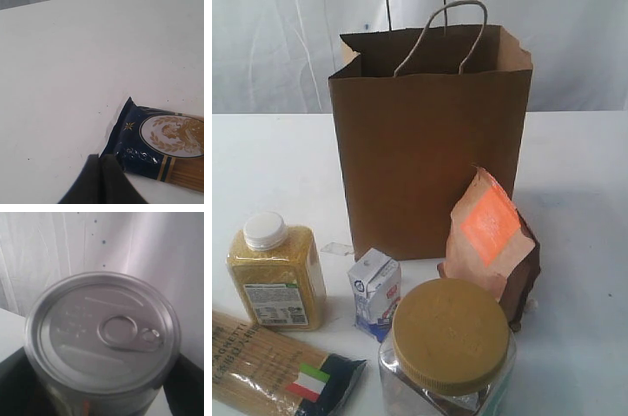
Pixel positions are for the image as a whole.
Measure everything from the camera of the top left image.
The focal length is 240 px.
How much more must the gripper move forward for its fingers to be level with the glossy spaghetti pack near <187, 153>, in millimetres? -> 92 millimetres
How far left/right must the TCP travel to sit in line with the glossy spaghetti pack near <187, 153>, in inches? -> right: 3 inches
